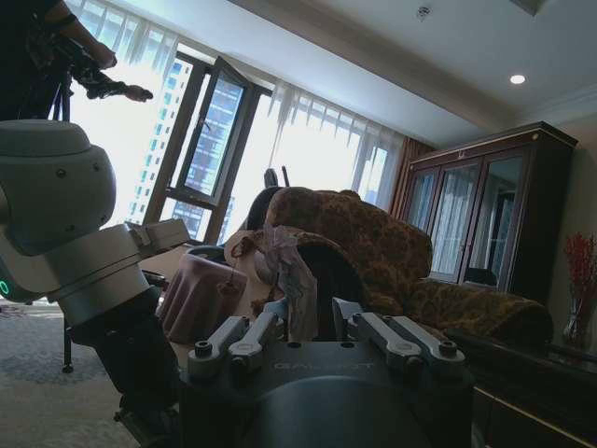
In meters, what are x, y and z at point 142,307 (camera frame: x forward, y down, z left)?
(0.286, 0.064, 0.120)

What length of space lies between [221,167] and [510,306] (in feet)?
9.764

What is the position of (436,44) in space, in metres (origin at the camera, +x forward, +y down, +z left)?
(2.866, -1.441, -1.122)

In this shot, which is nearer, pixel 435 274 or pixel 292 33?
pixel 292 33

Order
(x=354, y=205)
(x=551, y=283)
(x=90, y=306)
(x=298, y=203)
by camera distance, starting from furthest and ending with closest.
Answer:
(x=551, y=283), (x=354, y=205), (x=298, y=203), (x=90, y=306)

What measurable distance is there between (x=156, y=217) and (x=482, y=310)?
2.818 metres

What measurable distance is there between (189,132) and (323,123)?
4.619 feet

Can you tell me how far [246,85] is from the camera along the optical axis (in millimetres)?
3839

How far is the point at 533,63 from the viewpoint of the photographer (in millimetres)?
2794

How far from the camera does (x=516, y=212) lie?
2730 mm

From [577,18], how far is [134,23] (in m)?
3.482

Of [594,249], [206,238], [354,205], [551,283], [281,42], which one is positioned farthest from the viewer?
[206,238]

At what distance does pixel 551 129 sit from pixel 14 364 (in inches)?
136.94

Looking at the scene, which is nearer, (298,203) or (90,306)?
(90,306)

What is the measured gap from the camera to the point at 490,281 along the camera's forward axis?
2869mm

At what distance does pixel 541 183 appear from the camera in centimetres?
273.4

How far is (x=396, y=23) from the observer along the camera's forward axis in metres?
2.759

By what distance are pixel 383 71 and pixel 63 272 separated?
3.307 meters

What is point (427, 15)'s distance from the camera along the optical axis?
259.3 centimetres

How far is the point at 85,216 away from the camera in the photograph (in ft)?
0.874

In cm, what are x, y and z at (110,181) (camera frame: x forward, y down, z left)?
(28.8, -3.6, 14.5)

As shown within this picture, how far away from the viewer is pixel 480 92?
3.328 metres

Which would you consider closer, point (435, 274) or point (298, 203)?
point (298, 203)
